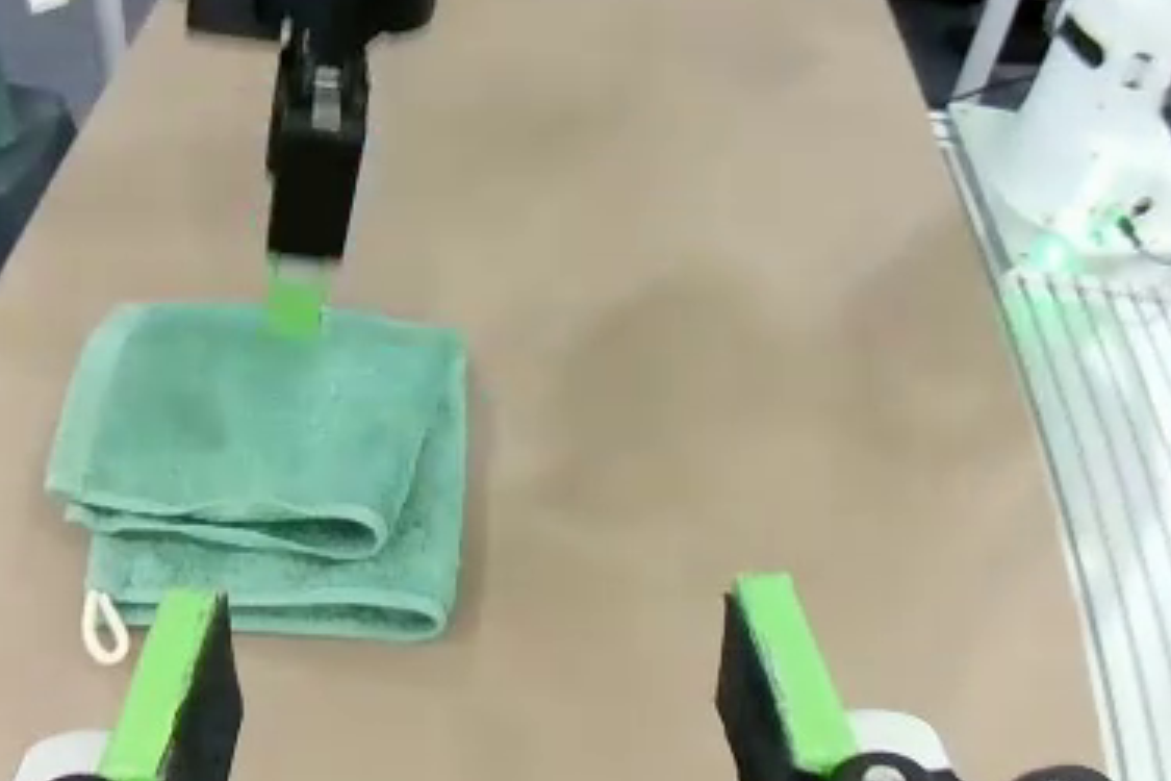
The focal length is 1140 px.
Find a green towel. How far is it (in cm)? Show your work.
Position in the image: (248, 460)
Endpoints: (52, 456), (463, 481)
Apparent size = sqrt((463 - 52)^2 + (481 - 456)^2) = 412 px
Real size ≈ 19.5 cm
Depth = focal length * real size / apparent size = 1140 * 19.5 / 412 = 54.0 cm
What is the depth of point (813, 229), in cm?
69.6
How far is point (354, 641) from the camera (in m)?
0.48
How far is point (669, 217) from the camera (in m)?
0.69
